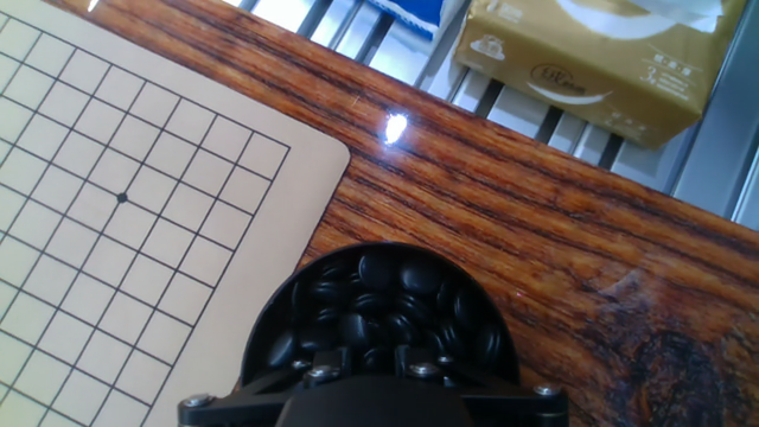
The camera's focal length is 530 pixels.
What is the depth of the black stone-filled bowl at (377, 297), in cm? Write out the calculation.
Physical size ≈ 11.2 cm
Edges: (260, 314), (498, 313)
Apparent size = sqrt((498 - 260)^2 + (314 - 313)^2) = 238 px
Depth = focal length * physical size / apparent size = 530 * 11.2 / 238 = 24.9 cm
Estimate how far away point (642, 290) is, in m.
0.306
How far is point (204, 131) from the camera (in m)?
0.315
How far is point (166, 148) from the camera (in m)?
0.312
